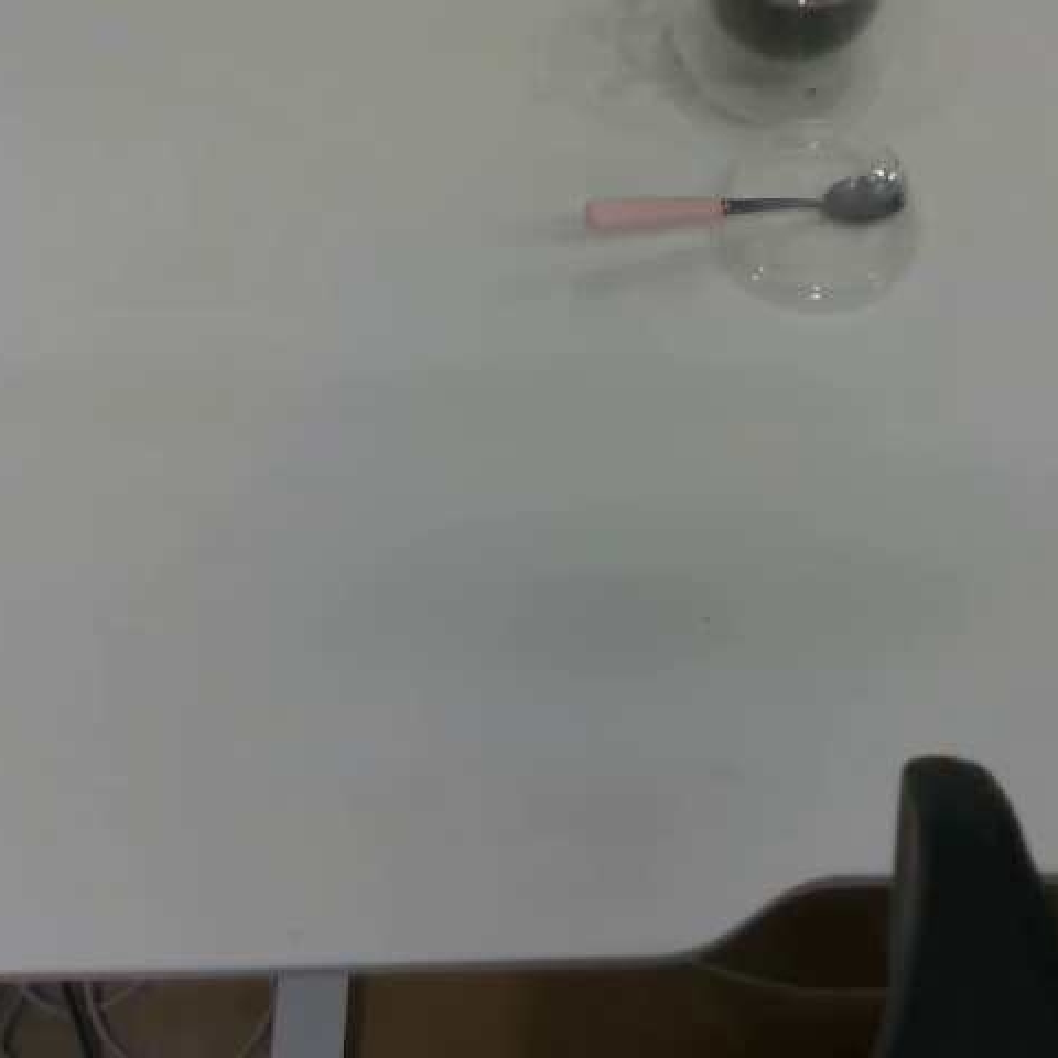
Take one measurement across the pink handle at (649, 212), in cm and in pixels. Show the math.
Actual span: about 5.9 cm
Endpoints: (585, 215), (724, 210)
Span in the image = sqrt((724 - 585)^2 + (215 - 210)^2) = 139 px
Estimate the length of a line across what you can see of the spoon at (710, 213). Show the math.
Actual span: about 13.4 cm
Endpoints: (596, 229), (906, 187)
Span in the image = sqrt((906 - 596)^2 + (229 - 187)^2) = 313 px
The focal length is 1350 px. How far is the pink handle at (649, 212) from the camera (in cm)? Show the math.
Distance = focal length * actual span / span in the image = 1350 * 5.9 / 139 = 57.3 cm
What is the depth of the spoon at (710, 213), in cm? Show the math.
Distance = focal length * actual span / span in the image = 1350 * 13.4 / 313 = 57.8 cm
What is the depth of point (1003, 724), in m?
0.492
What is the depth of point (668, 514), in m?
0.520
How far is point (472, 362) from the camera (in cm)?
54.4
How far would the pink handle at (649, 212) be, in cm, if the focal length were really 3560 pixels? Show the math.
Distance = focal length * actual span / span in the image = 3560 * 5.9 / 139 = 151.1 cm
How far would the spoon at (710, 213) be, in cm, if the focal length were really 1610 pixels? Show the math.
Distance = focal length * actual span / span in the image = 1610 * 13.4 / 313 = 68.9 cm
